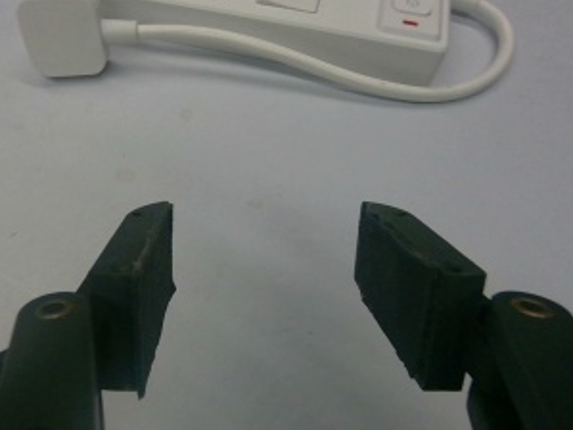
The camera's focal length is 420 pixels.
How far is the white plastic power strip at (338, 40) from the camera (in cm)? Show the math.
Physical size ≈ 24.1 cm
Edges: (25, 40), (512, 40)
Size in pixels = 512 - 25 = 487 px
Depth = focal length × physical size / size in pixels = 420 × 24.1 / 487 = 20.8 cm
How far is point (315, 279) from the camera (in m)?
0.162
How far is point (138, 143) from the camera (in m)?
0.193
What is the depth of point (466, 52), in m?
0.218
